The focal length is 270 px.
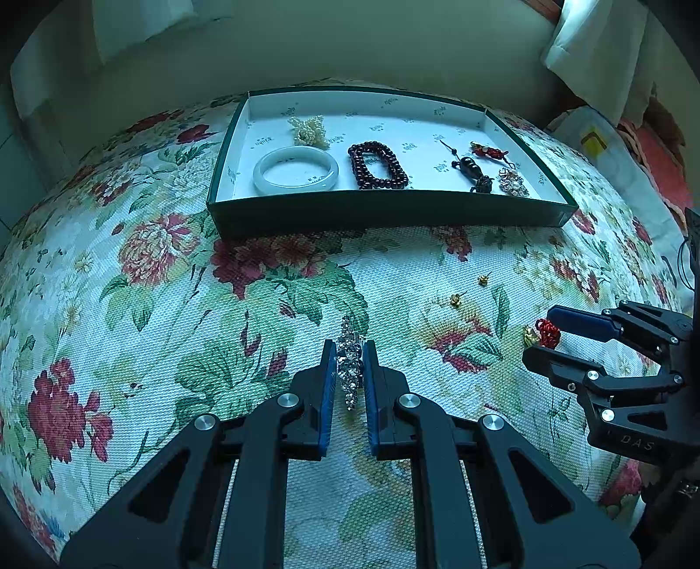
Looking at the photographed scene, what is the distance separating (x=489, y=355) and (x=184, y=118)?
501mm

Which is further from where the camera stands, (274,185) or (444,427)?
(274,185)

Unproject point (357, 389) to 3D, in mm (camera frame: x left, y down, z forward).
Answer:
(-4, 52, 124)

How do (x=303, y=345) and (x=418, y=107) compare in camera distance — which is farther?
(x=418, y=107)

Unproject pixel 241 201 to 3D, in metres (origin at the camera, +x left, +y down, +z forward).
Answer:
(0.062, -0.046, 0.141)

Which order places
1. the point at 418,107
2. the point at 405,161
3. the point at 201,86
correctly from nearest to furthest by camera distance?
the point at 405,161
the point at 418,107
the point at 201,86

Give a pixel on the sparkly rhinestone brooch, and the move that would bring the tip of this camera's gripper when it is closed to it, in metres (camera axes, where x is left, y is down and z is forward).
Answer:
[350,367], offset (0.000, 0.005, -0.007)

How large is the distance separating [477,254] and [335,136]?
183 mm

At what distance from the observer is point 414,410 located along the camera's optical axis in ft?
0.245

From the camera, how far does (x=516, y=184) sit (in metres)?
0.224

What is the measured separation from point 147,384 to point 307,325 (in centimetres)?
10.3

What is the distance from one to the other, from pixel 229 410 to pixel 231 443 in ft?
0.196

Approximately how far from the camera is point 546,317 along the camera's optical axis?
15.9 cm

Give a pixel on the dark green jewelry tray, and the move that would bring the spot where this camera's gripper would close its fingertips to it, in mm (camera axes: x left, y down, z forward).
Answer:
(385, 214), offset (-24, -81, 46)

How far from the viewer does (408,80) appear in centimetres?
47.5

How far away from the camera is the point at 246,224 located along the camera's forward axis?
0.521 ft

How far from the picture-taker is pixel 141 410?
0.344 ft

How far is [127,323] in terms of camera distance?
12.9 cm

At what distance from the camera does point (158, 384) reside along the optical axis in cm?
11.5
